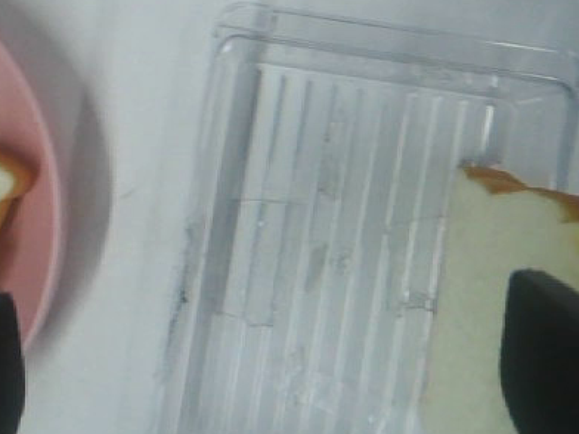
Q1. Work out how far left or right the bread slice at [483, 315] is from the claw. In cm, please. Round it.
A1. right 8 centimetres

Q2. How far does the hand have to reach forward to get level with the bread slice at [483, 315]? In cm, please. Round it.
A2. 12 centimetres

